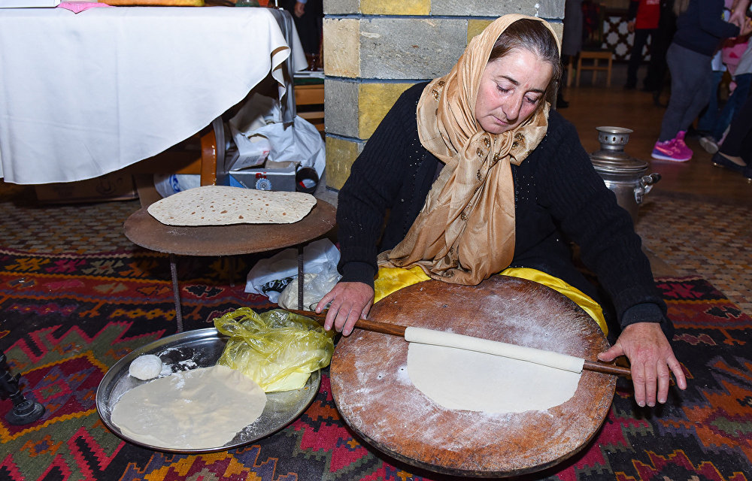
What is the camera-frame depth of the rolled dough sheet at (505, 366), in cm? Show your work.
Edge pixels: (406, 362), (574, 394)
True size across the line of sight ≈ 34.7 cm
Apparent size = √((574 − 406)² + (394 − 362)²) = 171 px
Focal length ≈ 530 px
Depth = focal length × true size ÷ apparent size = 530 × 34.7 ÷ 171 = 107.5 cm
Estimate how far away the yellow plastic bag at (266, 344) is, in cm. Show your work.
Edge pixels: (223, 350), (333, 350)
True size across the line of sight ≈ 33.6 cm
Apparent size = 333 − 223 = 110 px
Depth = focal length × true size ÷ apparent size = 530 × 33.6 ÷ 110 = 161.9 cm
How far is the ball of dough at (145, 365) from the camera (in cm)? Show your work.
Edge pixels: (129, 367), (162, 367)
True size across the line of sight ≈ 9.9 cm
Apparent size = 162 − 129 = 33 px
Depth = focal length × true size ÷ apparent size = 530 × 9.9 ÷ 33 = 159.0 cm
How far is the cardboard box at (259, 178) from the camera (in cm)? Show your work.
Edge pixels: (228, 175), (295, 177)
True size across the line of sight ≈ 31.3 cm
Apparent size = √((295 − 228)² + (177 − 175)²) = 67 px
Depth = focal length × true size ÷ apparent size = 530 × 31.3 ÷ 67 = 247.6 cm
